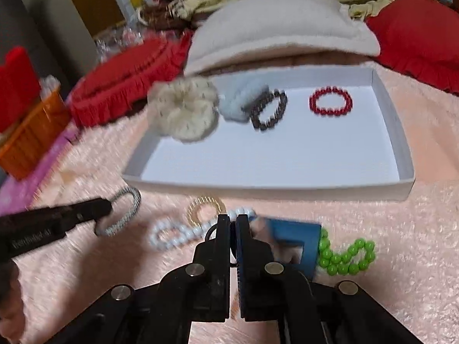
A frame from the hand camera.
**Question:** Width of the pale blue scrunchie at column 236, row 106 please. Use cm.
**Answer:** About 4.0 centimeters across.

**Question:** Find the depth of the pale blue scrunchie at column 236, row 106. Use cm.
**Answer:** The depth is 30.9 centimeters.

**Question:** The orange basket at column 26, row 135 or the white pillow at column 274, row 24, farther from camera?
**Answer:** The orange basket lies farther out.

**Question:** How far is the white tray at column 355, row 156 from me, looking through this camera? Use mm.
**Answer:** The white tray at column 355, row 156 sits about 236 millimeters away.

